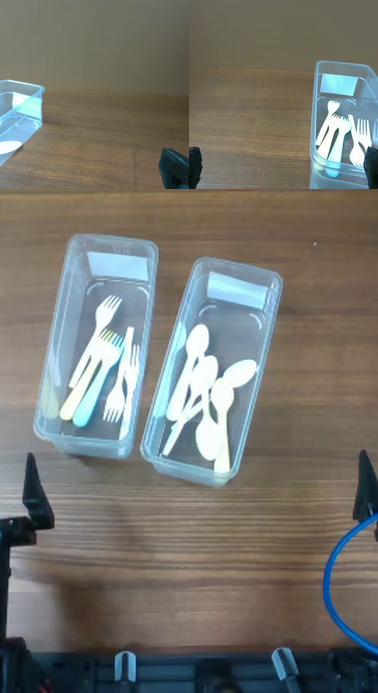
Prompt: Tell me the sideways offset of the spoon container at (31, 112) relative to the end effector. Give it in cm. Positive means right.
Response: -10.0

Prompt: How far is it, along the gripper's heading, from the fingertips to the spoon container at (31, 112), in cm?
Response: 26.4

